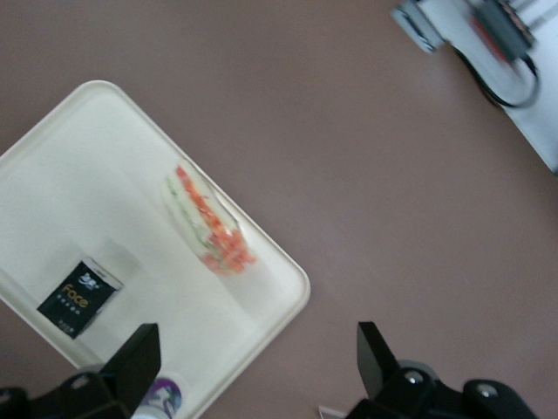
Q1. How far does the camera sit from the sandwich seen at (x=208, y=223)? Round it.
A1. approx. 37 cm

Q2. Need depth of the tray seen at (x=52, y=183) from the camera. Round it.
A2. approx. 40 cm

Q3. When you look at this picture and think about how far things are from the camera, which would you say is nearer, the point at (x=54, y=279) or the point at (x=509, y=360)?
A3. the point at (x=54, y=279)

